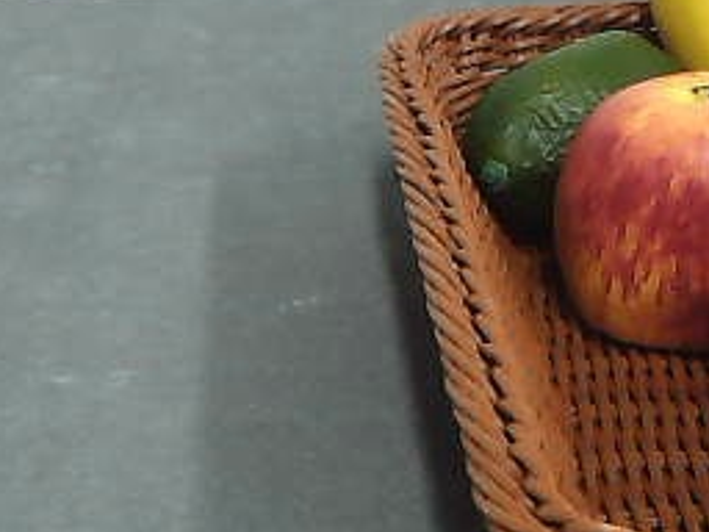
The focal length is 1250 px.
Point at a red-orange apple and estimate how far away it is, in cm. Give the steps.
Pixel: (699, 178)
Edges: (696, 73), (696, 350)
Size in the image = 350 - 73 = 277 px
Actual size ≈ 7.2 cm
Depth = focal length * actual size / size in the image = 1250 * 7.2 / 277 = 32.5 cm
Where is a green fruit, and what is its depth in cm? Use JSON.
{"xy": [527, 117], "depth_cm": 37.2}
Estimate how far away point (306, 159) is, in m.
0.49
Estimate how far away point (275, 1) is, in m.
0.66
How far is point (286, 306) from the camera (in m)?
0.40
